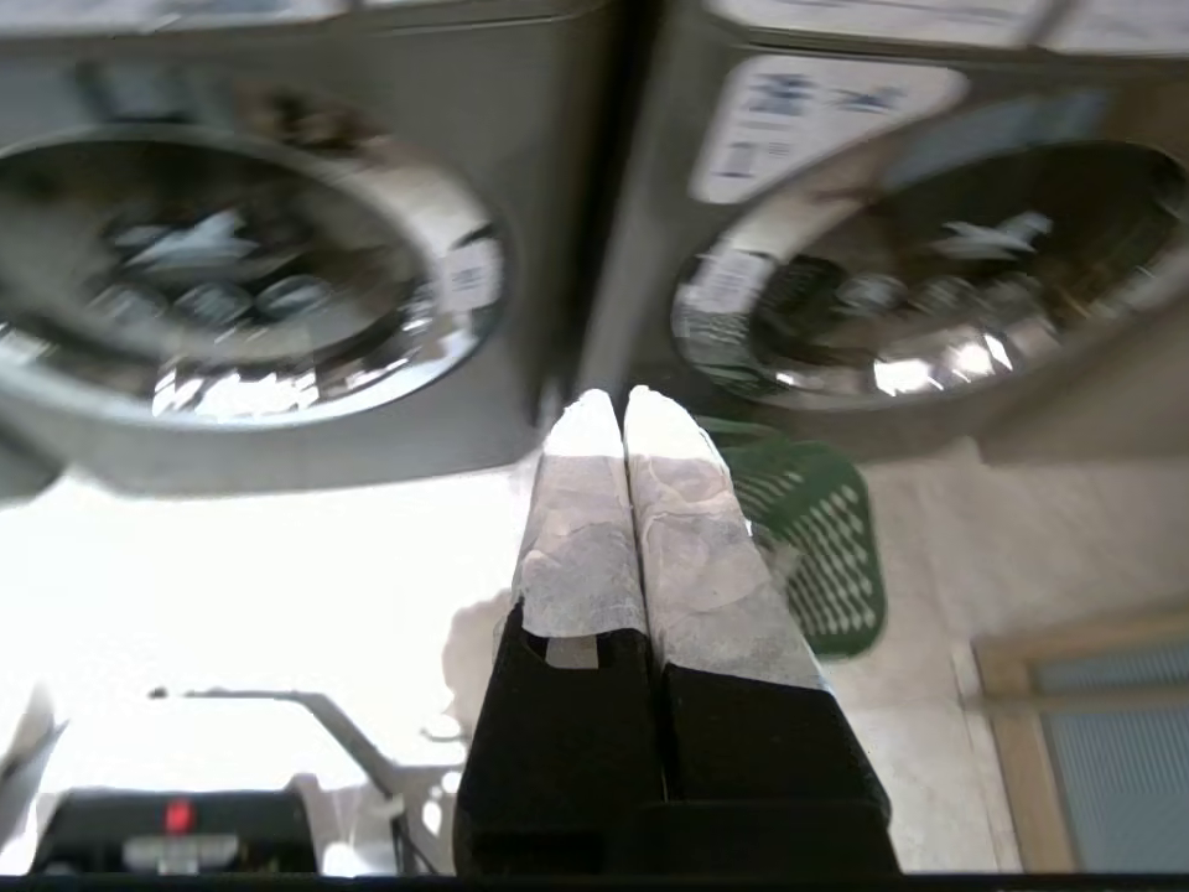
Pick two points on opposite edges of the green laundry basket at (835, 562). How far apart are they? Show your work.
True size ≈ 29.0 cm
Edge pixels: (769, 427), (874, 641)
Size in pixels = √((874 − 769)² + (641 − 427)²) = 238 px
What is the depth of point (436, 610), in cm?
123.8
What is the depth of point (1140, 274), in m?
0.859
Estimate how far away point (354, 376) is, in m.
0.923
